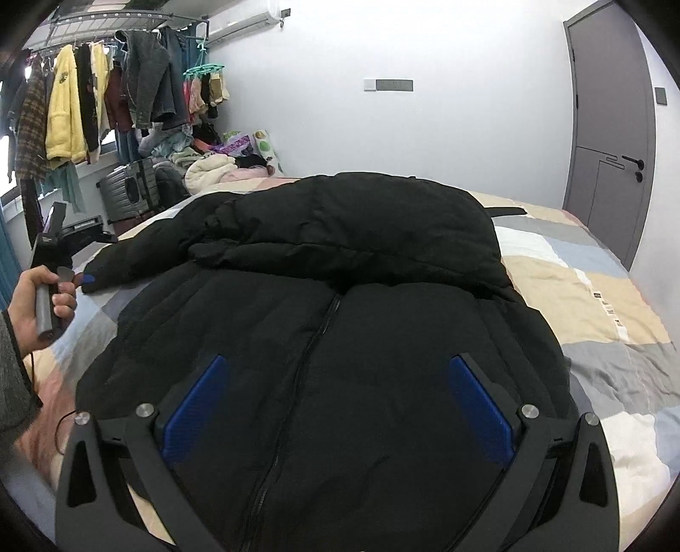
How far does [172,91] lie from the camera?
113.1cm

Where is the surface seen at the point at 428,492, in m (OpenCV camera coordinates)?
(0.059, 0.136, 0.118)

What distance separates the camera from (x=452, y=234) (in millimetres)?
299

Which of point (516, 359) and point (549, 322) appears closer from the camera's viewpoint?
point (516, 359)

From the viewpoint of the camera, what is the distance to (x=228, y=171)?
177.4cm

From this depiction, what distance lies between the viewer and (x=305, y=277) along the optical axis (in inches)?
12.41

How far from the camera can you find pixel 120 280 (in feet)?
1.417

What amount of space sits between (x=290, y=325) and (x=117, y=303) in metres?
0.413

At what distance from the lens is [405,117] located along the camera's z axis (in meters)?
1.542

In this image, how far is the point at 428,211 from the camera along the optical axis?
11.96 inches

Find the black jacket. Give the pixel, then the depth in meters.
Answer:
(340, 340), 0.235 meters

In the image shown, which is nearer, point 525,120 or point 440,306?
point 440,306

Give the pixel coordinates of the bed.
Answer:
(595,306)

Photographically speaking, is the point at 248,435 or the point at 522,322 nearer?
the point at 248,435

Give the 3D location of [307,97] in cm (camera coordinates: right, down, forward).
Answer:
(-21.9, -140.5, 164.7)

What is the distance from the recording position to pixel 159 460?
0.044 meters

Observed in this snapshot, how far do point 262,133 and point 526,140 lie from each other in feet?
6.763

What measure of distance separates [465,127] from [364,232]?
5.713 feet

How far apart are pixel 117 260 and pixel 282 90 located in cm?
191.9
